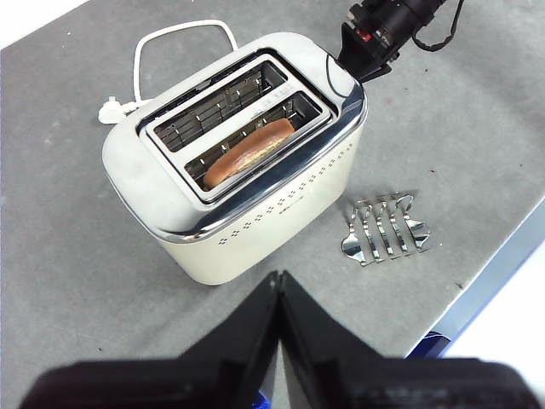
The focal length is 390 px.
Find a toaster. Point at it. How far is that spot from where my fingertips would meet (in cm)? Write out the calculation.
Where the fingertips would meet: pixel (278, 283), depth ≈ 13.3 cm
Toaster: pixel (220, 229), depth ≈ 33.0 cm
Ahead = object depth − fingertip depth = 33.0 − 13.3 = 19.7 cm
Right of the fingertips ≈ -5.0 cm
Down from the fingertips ≈ -0.6 cm
Total distance = √(ahead² + right² + down²) = √(19.7² + (-5.0)² + (-0.6)²) = 20.3 cm
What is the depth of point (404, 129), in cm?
57.9
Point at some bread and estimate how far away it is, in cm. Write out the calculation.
Pixel: (266, 138)
Edge pixels: (204, 182), (290, 122)
Apparent span = √((290 − 204)² + (182 − 122)²) = 105 px
True span ≈ 9.7 cm
Distance from the camera = focal length × true span ÷ apparent span = 390 × 9.7 ÷ 105 = 36.0 cm
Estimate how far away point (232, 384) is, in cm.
6.4
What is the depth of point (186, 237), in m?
0.322
